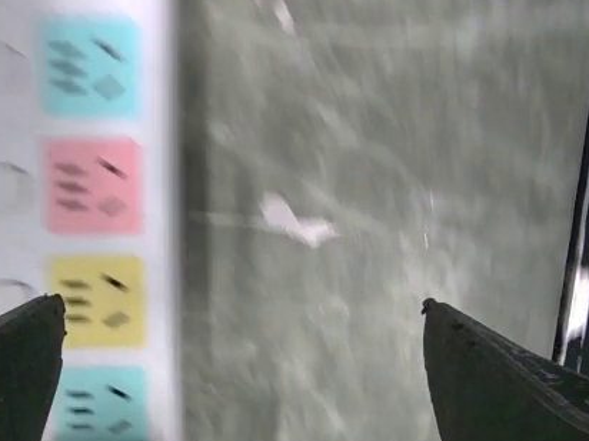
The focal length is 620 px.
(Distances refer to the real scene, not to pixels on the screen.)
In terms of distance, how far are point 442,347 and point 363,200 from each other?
5.02 inches

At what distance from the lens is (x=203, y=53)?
9.55 inches

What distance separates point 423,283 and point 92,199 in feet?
0.455

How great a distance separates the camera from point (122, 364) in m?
0.222

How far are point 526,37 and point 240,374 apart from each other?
18.2cm

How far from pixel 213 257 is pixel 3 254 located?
80 mm

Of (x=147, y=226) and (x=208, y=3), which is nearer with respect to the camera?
(x=147, y=226)

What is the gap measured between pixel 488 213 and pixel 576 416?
0.188 meters

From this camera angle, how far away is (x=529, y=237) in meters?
0.265

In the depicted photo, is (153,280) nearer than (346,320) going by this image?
Yes

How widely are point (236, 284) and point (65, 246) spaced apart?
0.234 feet

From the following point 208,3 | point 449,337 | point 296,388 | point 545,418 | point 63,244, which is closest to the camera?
point 545,418

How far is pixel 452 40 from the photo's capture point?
0.253 m

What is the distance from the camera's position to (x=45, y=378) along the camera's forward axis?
0.433 ft

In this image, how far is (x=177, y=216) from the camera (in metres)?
0.248

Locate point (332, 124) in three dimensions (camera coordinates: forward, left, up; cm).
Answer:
(25.1, -1.5, 3.8)

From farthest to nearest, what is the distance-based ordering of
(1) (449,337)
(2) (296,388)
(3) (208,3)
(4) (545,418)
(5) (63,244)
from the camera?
(2) (296,388), (3) (208,3), (5) (63,244), (1) (449,337), (4) (545,418)

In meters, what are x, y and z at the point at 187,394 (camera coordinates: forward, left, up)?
(0.257, 0.045, -0.074)

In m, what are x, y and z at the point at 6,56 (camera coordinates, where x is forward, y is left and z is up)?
(0.206, 0.098, 0.056)

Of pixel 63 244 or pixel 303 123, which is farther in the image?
pixel 303 123

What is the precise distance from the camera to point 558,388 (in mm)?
92

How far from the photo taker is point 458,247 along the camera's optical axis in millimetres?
262

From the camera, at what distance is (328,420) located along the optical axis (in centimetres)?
26.5
